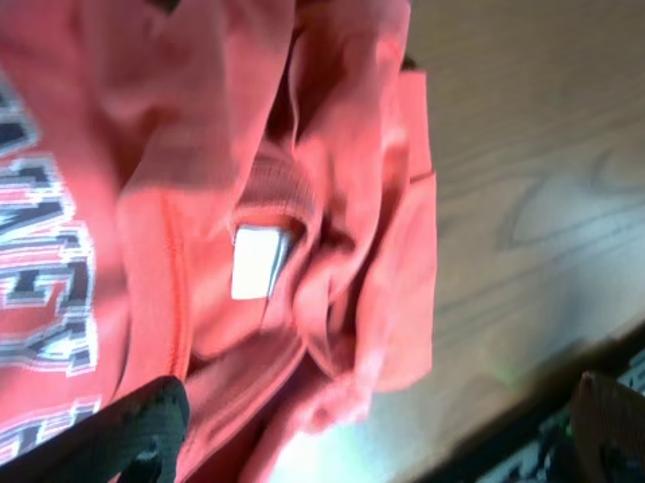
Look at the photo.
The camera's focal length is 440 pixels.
which direction should the robot hand go, and how much, to face the fabric @ (157, 126) straight on
Answer: Approximately 0.077 m to the left and 0.042 m up.
What's the along-axis gap between the gripper tips and the fabric @ (157, 126)?
Answer: I'd say 0.083 m.
